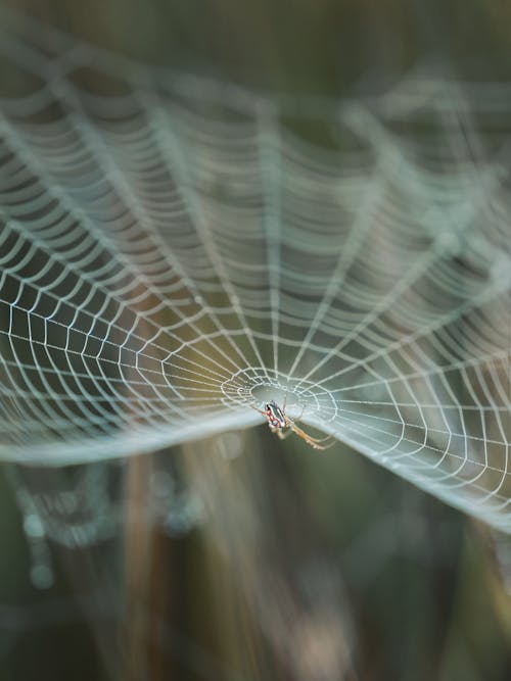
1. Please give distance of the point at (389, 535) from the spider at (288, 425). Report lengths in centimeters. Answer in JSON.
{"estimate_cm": 6.2}
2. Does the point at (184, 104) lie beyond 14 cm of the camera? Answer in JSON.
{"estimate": true}
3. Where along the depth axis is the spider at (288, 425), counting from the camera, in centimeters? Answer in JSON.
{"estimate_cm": 24.2}
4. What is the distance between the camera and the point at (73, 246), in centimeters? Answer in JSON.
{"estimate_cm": 28.1}
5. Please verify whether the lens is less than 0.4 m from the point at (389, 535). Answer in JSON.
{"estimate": true}
